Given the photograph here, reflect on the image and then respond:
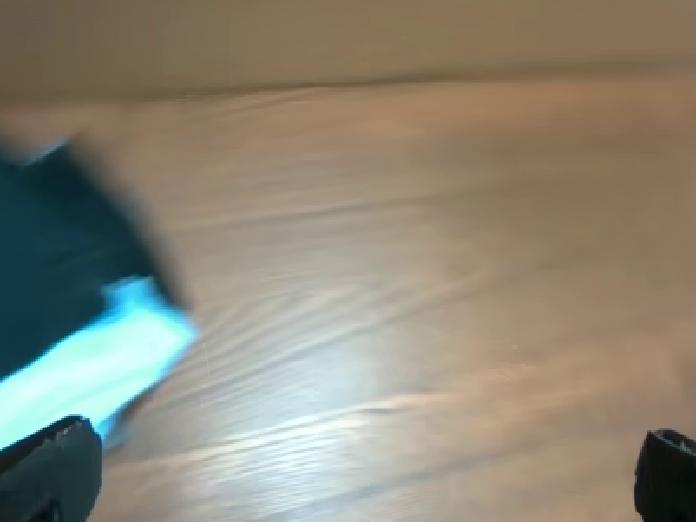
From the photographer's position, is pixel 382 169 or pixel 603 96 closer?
pixel 382 169

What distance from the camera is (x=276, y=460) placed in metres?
0.515

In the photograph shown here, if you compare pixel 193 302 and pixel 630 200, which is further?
pixel 630 200

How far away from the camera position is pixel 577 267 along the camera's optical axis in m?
0.671

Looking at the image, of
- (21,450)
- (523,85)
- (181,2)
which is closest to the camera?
(21,450)

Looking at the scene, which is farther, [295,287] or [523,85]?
[523,85]

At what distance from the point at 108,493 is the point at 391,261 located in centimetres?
34.3

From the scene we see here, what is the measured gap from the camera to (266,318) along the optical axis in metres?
0.563

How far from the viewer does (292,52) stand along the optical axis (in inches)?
24.21

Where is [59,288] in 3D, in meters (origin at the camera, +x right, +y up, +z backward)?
(-0.188, -0.018, -0.376)

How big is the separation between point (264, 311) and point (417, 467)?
211mm

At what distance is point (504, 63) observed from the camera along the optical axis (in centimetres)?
74.2

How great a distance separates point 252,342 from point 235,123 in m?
0.254

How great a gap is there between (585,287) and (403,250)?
0.229m

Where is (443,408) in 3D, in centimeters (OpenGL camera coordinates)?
(9.7, -14.9, -56.8)

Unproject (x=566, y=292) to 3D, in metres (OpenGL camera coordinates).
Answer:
(0.258, -0.037, -0.654)

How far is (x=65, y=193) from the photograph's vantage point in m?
0.445

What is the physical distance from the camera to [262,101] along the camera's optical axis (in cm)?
66.2

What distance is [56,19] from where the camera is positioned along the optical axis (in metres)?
0.493

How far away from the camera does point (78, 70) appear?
1.830 feet

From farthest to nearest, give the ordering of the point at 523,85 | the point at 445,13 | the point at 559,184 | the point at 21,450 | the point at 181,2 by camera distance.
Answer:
the point at 523,85 > the point at 559,184 > the point at 445,13 > the point at 181,2 > the point at 21,450

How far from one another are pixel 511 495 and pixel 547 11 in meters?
0.546

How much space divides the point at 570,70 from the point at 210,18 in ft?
1.714
